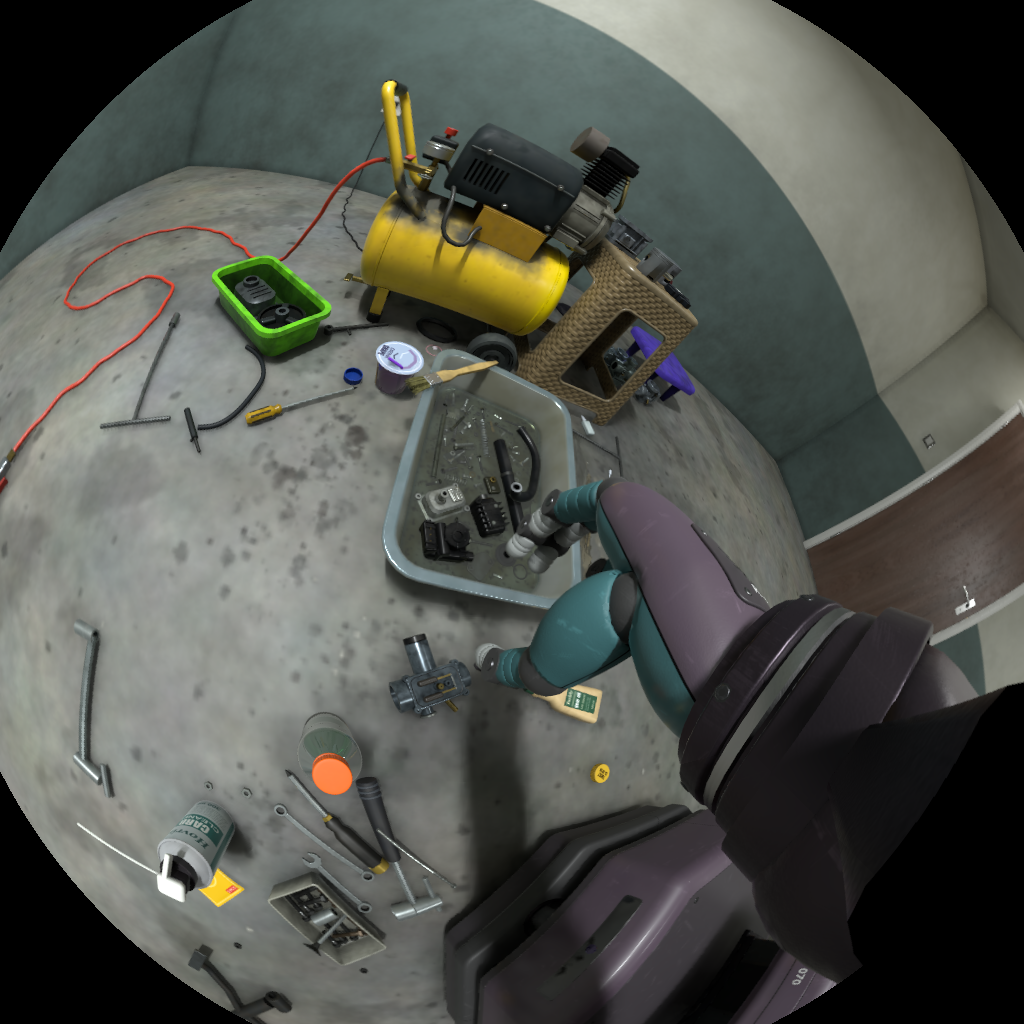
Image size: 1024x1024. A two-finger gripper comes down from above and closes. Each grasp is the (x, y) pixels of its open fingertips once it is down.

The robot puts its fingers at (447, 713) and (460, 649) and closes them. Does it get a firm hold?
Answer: Yes

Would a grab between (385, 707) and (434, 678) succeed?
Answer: No

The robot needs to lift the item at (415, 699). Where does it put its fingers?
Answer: [[443, 708], [450, 655]]

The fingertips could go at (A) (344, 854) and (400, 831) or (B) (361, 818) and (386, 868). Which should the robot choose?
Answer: A

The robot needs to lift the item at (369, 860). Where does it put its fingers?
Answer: [[349, 858], [402, 833]]

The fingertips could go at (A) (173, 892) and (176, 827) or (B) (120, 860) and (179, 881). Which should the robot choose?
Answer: A

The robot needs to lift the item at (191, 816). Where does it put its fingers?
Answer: [[145, 850], [219, 880]]

